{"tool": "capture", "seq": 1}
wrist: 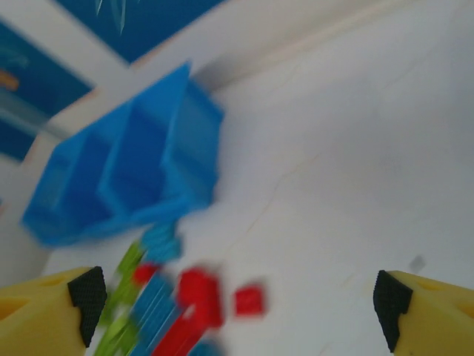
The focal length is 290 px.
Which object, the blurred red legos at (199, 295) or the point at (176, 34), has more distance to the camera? the point at (176, 34)
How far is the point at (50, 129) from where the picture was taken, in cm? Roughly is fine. 83 centimeters
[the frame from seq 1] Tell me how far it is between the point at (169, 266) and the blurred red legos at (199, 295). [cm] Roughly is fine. 11 centimeters
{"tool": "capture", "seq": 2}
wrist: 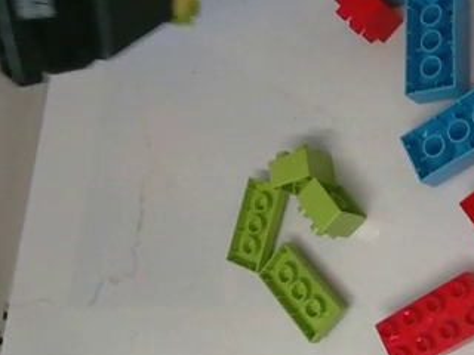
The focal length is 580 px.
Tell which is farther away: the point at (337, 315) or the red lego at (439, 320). the point at (337, 315)
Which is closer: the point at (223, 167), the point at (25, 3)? the point at (25, 3)
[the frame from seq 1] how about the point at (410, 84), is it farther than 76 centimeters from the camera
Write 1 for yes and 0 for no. 0
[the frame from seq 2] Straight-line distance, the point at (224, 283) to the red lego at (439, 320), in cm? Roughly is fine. 18 centimeters
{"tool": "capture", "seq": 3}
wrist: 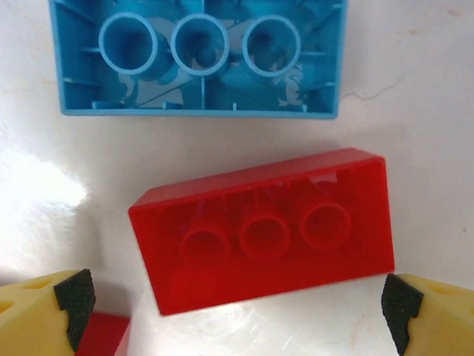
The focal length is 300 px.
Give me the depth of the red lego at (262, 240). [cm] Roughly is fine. 8 centimeters
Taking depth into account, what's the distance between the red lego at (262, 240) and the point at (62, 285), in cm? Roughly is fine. 5 centimeters
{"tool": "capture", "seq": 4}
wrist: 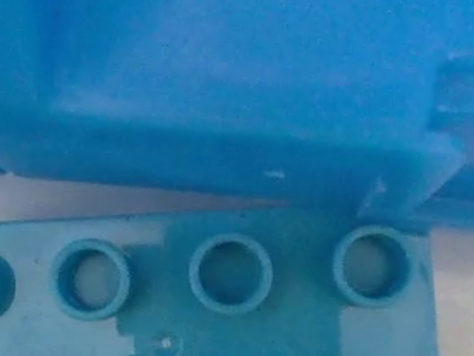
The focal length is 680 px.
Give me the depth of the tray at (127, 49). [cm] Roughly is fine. 5 centimeters
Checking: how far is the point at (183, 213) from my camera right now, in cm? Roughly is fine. 8 centimeters
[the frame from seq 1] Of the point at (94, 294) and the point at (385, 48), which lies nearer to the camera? the point at (94, 294)
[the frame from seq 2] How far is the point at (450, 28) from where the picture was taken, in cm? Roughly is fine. 34 centimeters
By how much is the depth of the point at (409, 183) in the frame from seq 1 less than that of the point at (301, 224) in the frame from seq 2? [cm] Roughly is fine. 10 centimeters
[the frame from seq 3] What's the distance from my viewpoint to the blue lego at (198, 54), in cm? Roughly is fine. 8 centimeters
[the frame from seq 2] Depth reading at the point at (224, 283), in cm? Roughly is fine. 44 centimeters
